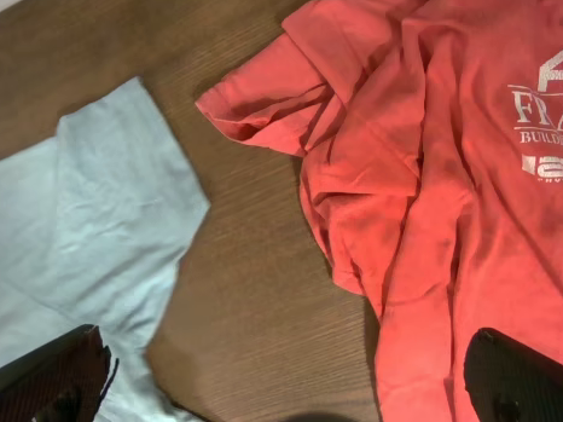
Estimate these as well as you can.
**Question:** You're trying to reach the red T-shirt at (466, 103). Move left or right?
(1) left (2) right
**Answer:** 2

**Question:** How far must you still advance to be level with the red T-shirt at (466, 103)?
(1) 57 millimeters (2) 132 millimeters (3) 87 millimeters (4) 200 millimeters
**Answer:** 4

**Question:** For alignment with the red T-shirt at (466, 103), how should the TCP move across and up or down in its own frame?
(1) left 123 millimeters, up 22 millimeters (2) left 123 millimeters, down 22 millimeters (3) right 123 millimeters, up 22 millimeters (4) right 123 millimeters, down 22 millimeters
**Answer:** 3

